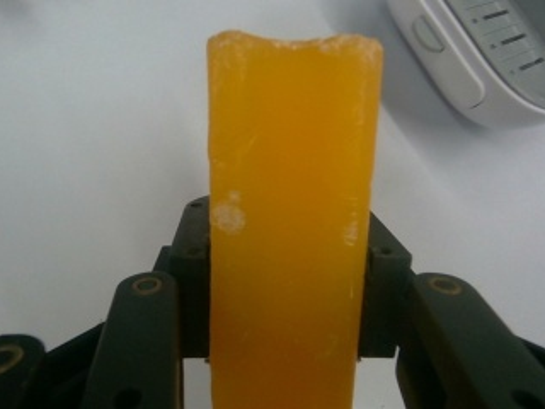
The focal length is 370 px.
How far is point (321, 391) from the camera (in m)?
0.08
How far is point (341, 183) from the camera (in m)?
0.07
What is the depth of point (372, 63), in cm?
6.6
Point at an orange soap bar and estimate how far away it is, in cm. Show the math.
Position in the image: (293, 89)
Edge pixels: (210, 220), (367, 220)
Size in pixels = 367 - 210 = 157 px
True size: about 3.0 cm
Distance = focal length * true size / size in pixels = 370 * 3.0 / 157 = 7.1 cm
